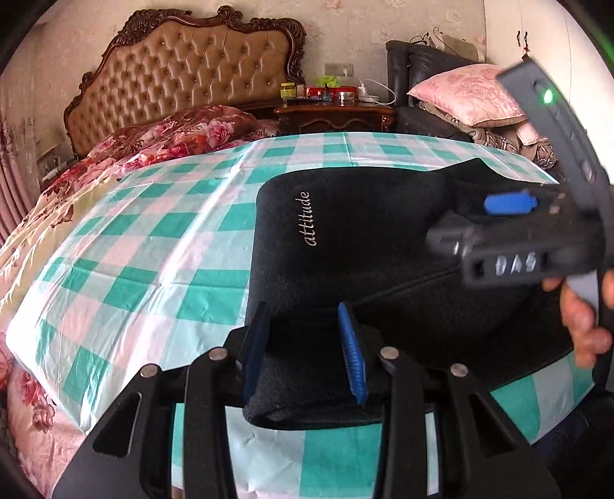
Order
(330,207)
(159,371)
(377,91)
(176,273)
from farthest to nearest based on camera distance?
(377,91)
(176,273)
(330,207)
(159,371)

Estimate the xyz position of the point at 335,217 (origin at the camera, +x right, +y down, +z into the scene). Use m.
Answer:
(0.023, -0.027, 0.177)

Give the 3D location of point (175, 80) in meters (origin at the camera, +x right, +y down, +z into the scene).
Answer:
(-0.833, -1.110, 1.041)

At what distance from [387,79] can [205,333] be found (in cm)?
162.5

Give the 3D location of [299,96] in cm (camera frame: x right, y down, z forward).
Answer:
(-3.4, -87.1, 110.7)

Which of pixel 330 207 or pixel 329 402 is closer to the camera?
pixel 329 402

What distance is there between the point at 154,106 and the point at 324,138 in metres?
1.467

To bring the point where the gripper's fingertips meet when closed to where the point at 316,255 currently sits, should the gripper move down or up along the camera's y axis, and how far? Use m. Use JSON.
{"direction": "up", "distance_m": 0.033}

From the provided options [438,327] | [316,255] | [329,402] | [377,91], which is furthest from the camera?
[377,91]

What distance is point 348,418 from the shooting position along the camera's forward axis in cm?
9.3

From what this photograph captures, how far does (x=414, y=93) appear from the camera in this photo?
0.865m

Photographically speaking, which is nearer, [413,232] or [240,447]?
[240,447]

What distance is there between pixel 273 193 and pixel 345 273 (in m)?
0.104

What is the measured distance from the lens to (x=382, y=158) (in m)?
0.373

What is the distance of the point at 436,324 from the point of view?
112mm

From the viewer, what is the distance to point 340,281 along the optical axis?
0.451 ft

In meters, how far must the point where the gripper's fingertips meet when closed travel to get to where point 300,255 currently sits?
0.040

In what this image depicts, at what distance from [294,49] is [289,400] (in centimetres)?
152.5

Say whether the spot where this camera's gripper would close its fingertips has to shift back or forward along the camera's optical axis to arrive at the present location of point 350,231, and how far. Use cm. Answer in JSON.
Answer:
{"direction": "forward", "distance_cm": 3.6}

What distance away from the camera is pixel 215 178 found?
1.274 ft

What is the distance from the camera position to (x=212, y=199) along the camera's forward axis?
32.1cm

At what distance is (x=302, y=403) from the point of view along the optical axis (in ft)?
0.287

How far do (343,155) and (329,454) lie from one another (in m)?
0.415

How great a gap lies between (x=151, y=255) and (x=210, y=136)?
0.767m

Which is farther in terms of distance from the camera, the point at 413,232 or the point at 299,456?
the point at 413,232

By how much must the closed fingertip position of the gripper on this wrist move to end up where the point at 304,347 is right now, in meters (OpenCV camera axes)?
(0.000, 0.010, -0.023)

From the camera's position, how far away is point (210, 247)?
0.235 m
